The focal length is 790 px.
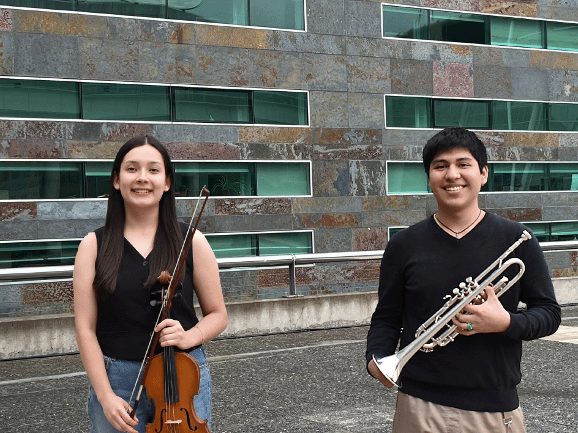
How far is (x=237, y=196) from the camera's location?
678 inches

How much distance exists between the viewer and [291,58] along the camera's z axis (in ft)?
58.0

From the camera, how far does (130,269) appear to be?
3072mm

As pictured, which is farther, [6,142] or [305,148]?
[305,148]

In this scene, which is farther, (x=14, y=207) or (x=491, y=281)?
(x=14, y=207)

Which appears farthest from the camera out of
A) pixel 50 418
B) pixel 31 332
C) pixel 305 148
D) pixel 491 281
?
pixel 305 148

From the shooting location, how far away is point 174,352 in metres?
2.96

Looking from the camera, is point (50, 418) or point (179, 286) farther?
point (50, 418)

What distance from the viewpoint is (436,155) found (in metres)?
2.94

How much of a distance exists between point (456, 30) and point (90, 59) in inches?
362

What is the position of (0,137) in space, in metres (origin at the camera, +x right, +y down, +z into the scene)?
(-5.48, -1.50, 15.03)

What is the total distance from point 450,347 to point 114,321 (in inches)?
50.5

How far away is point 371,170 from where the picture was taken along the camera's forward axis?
60.9 feet

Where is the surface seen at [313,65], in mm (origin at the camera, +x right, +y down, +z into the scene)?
(551, -3449, 17901)

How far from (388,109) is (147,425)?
16.6 metres

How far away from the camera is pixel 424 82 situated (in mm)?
19289

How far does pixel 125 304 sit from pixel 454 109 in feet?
58.6

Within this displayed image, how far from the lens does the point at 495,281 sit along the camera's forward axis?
2.72 metres

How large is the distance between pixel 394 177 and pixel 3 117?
8.94 meters

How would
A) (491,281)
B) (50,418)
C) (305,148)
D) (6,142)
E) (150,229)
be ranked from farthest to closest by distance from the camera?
1. (305,148)
2. (6,142)
3. (50,418)
4. (150,229)
5. (491,281)

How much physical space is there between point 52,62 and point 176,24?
2704mm

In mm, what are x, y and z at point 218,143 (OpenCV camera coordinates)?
(-1515, -1581, 17020)

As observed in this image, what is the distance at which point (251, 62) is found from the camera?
56.8ft
